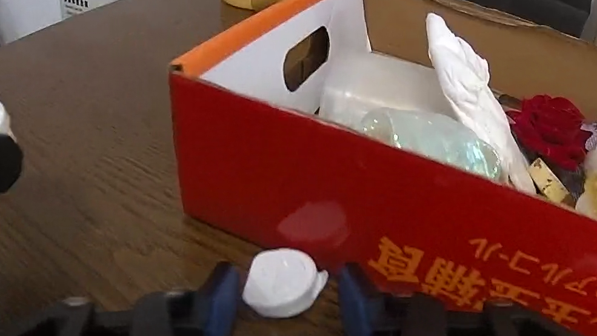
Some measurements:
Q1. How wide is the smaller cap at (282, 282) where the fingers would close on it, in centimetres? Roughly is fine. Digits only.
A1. 3

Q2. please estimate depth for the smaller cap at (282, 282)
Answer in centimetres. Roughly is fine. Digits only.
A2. 16

